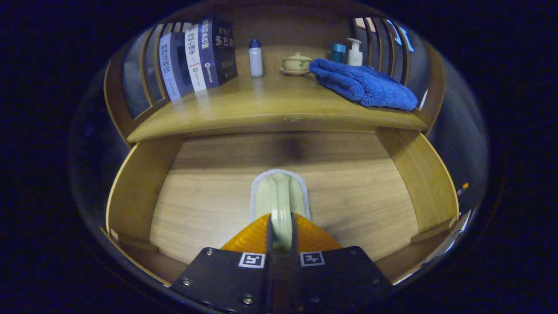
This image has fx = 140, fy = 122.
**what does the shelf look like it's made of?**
wood, or something wood-look

**Which has the larger depth value, the white bottle @ [255, 58] or the pale green brush @ [281, 196]?**
the white bottle

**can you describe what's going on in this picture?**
a gripper with orange fingers is holding a pale green object by its handle, down in the lower part of a shelf unit. on the shelf above there are some thick books, a few bottles, a small lidded pot and a bright blue cloth. it's all seen through a wide fisheye view with dark edges.

**Find the distance between the lidded ceramic cup @ [297, 63] and the camera. Report lengths in mm.**
265 mm

**how far the pale green brush @ [281, 196] from the white bottle @ [255, 58]
Report lengths in mm.**
365 mm

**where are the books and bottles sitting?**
they're on the upper level of a light brown shelf unit.

